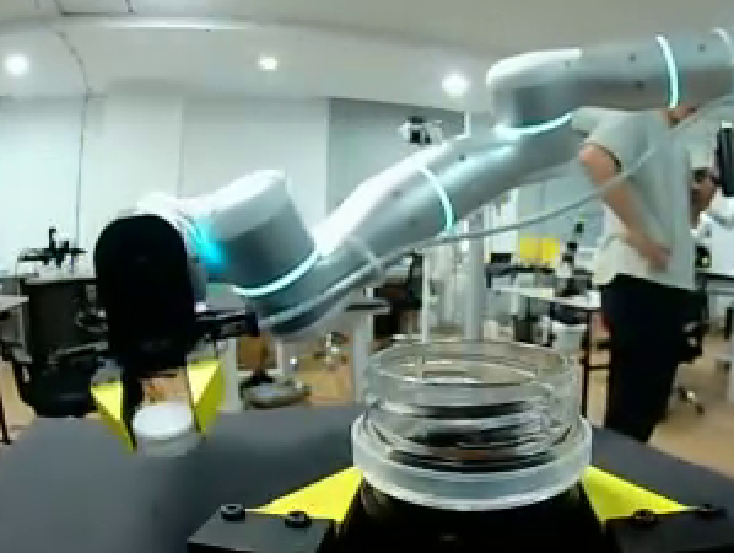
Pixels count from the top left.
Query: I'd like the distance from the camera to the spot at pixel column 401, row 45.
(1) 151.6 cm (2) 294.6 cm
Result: 2
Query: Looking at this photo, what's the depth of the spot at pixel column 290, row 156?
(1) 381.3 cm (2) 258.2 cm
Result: 1
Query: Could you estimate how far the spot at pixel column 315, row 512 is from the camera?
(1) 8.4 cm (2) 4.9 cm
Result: 1
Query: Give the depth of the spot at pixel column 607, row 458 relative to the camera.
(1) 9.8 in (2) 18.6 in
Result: 2
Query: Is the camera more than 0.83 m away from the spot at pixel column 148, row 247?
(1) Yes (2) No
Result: 2
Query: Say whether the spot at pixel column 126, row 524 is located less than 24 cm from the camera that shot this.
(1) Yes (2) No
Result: 2
